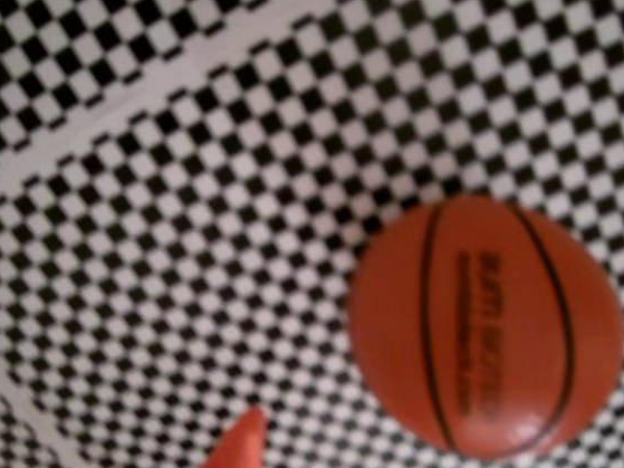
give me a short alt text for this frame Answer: Orange basketball on a black-and-white checkered surface
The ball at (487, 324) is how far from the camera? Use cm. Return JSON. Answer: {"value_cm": 7.2}
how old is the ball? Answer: Can't tell from a photo.
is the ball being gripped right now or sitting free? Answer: It's sitting free, with nothing gripping it.
